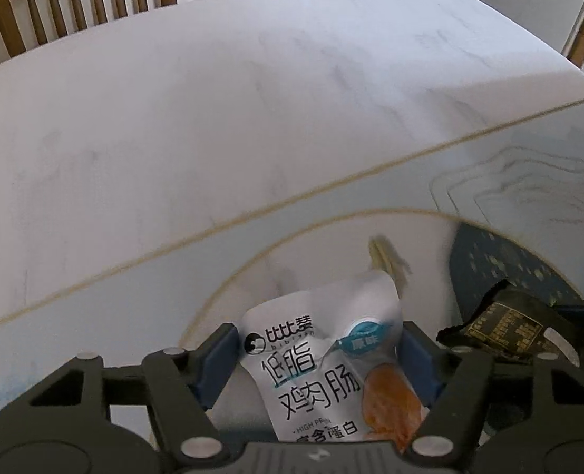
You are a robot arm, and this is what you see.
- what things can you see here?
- a white packet, a dark crinkly wrapper, a light tabletop and gripper fingers
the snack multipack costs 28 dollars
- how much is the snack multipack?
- 28 dollars
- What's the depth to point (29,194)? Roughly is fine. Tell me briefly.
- About 8 in from the camera.
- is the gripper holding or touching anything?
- it looks like it has the white printed packet between its dark fingers.
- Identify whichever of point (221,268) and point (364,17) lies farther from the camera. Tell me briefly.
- Point (364,17) is the farther one.
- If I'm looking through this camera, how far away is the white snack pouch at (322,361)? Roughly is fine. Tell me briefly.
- I'd say 5 in.
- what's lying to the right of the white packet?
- a dark crinkly wrapper
